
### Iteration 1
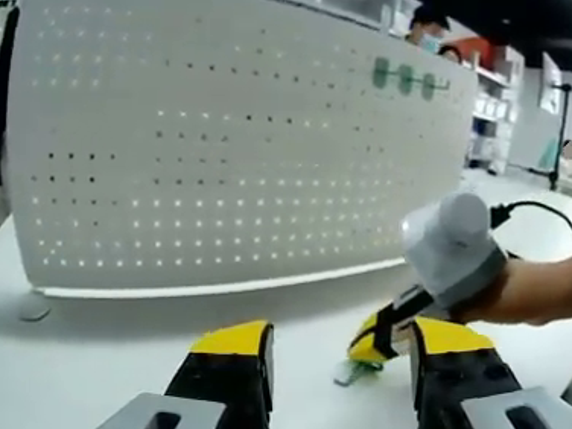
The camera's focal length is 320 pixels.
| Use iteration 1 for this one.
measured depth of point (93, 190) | 31.9 centimetres. |
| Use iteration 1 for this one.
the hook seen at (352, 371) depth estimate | 30.8 centimetres. |

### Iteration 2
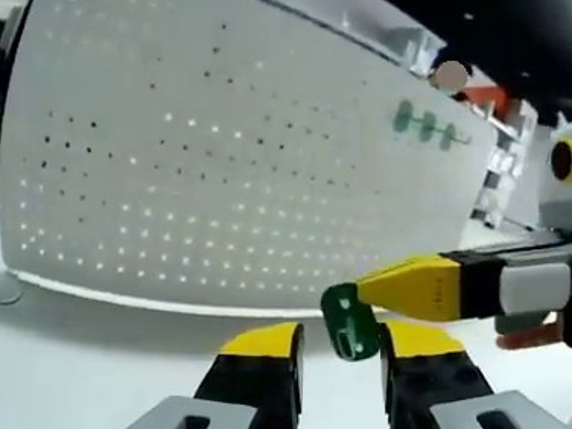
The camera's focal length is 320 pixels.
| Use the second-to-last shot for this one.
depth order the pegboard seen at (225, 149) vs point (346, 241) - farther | Point (346, 241). |
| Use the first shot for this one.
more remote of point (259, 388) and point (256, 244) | Point (256, 244). |
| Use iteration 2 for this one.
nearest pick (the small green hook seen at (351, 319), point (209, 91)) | The small green hook seen at (351, 319). |
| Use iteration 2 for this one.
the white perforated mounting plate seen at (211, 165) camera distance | 33.6 centimetres. |
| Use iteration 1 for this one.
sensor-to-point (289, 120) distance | 38.5 centimetres. |
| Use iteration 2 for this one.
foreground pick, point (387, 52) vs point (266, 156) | Point (266, 156). |
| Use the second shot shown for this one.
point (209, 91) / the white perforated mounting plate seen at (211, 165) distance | 7.6 centimetres. |
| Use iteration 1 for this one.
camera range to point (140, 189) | 34.1 centimetres. |
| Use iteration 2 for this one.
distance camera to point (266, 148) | 35.1 centimetres. |
